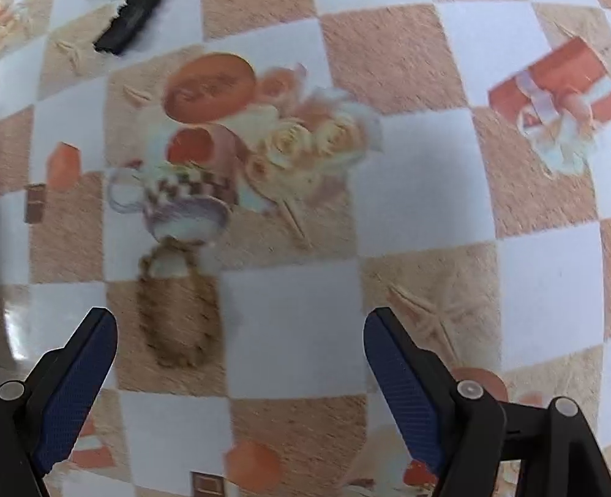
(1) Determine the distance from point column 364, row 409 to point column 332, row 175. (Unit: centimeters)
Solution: Point column 364, row 409 and point column 332, row 175 sit about 11.0 centimetres from each other.
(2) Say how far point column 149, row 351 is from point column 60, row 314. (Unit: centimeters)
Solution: The estimated distance from point column 60, row 314 to point column 149, row 351 is 6.6 centimetres.
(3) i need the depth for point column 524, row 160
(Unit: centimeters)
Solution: Point column 524, row 160 sits 15.9 centimetres from the camera.
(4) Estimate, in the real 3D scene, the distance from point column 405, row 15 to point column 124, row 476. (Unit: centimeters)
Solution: The straight-line distance between point column 405, row 15 and point column 124, row 476 is 30.8 centimetres.
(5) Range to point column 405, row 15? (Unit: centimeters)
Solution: The image puts point column 405, row 15 at a depth of 16.9 centimetres.
